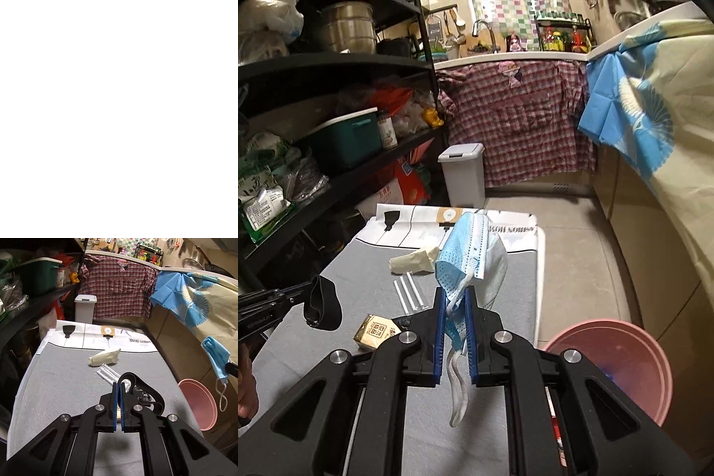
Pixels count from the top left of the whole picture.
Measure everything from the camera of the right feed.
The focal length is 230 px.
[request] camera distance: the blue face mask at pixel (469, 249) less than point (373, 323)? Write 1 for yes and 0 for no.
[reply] 1
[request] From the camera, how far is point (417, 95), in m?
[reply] 1.015 m.
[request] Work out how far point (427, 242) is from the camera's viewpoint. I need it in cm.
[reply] About 49.2 cm from the camera.
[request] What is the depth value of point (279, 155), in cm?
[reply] About 35.2 cm from the camera.
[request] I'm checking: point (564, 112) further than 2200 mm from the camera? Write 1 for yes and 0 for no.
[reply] 0
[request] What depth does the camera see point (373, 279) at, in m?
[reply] 0.407 m, roughly.
